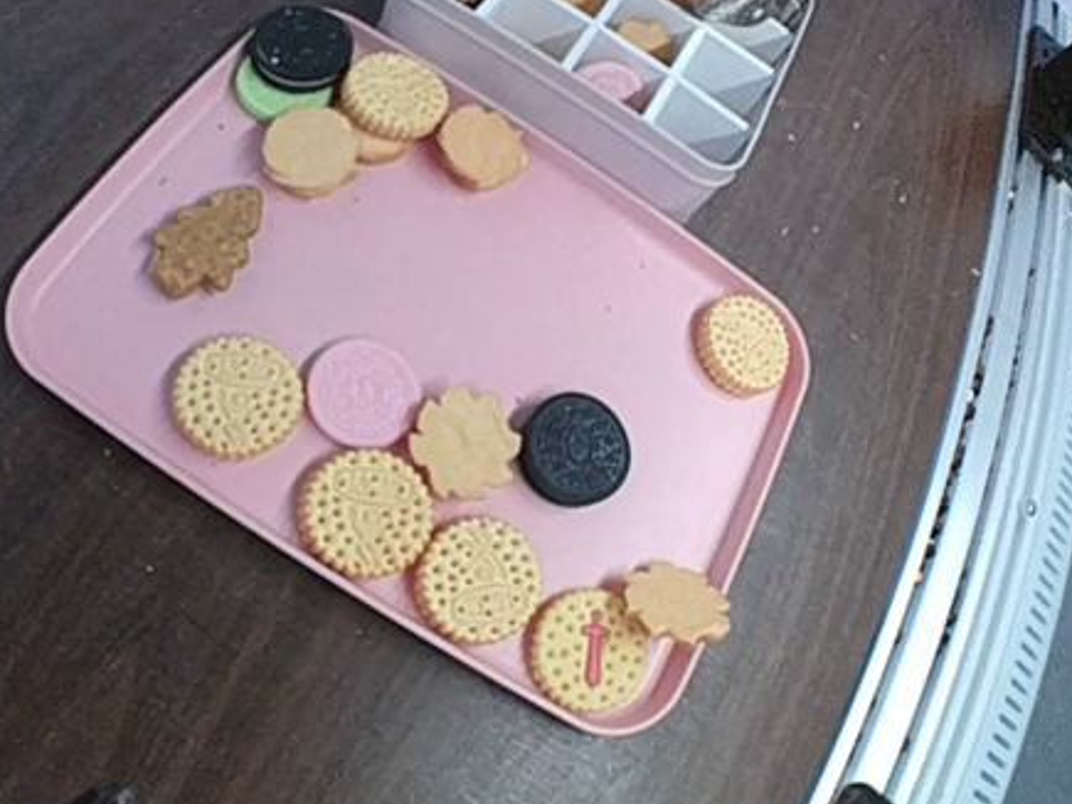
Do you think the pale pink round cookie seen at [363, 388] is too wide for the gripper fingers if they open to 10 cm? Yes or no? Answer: No
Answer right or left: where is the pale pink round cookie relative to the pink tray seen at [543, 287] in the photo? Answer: Left
